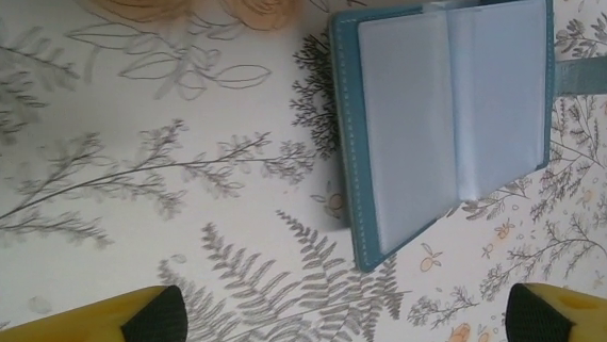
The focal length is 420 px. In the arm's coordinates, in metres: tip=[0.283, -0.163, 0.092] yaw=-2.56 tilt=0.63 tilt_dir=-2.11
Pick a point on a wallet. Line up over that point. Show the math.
Wallet: at (448, 84)
Going straight down, the gripper lands at: (232, 210)
Offset right in the picture ≈ 0.101 m
Offset up in the picture ≈ 0.044 m
Picture right, in the arm's axes = (cos(yaw), sin(yaw)) = (cos(-2.56), sin(-2.56)) = (-0.836, -0.549)
Picture up, in the arm's axes = (-sin(yaw), cos(yaw)) = (0.549, -0.836)
Move = offset right × picture right + offset up × picture up = 0.101 × (-0.836, -0.549) + 0.044 × (0.549, -0.836) = (-0.060, -0.092) m
Goal = tip + move = (0.283, -0.163) + (-0.060, -0.092) = (0.223, -0.255) m
Length of the move = √((-0.060)² + (-0.092)²) = 0.110 m
Lined up already (within 0.02 m)? 0.110 ≥ 0.02, so no
